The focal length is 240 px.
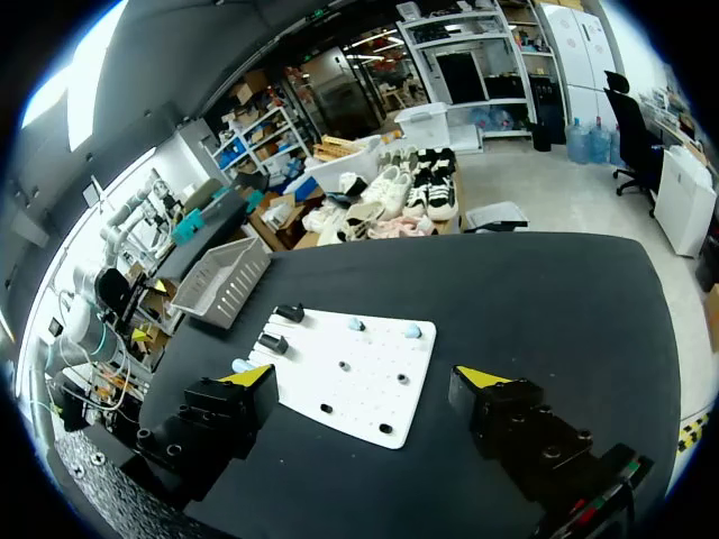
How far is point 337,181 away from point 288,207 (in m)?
0.900

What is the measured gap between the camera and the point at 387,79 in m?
3.634

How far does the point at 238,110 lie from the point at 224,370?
4369 mm

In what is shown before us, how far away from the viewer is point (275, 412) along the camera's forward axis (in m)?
0.288

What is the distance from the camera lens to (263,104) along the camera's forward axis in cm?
260.8

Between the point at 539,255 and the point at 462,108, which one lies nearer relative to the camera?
the point at 539,255

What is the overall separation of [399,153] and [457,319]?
1164 millimetres

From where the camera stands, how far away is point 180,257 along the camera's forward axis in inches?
54.36

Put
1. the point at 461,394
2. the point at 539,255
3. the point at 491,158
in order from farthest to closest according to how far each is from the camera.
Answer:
the point at 491,158, the point at 539,255, the point at 461,394

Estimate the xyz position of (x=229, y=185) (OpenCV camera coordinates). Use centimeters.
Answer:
(-277.6, -198.2, 403.1)

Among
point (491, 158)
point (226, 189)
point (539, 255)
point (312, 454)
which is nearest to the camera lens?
point (312, 454)

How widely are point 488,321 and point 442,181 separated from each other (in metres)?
0.720

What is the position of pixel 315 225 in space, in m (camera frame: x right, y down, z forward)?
(-0.234, -0.269, 1.084)

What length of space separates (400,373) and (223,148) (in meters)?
5.073

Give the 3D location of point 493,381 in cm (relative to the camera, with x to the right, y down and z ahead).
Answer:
(5.2, 4.0, 7.9)

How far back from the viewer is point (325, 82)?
9.468ft

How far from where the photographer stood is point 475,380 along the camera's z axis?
0.082 meters

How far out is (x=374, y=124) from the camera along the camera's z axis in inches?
151.07

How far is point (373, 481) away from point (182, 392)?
0.494 metres

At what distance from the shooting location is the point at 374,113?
12.413ft

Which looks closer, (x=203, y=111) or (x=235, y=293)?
(x=235, y=293)

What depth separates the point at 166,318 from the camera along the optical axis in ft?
7.511

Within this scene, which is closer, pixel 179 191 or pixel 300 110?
pixel 300 110
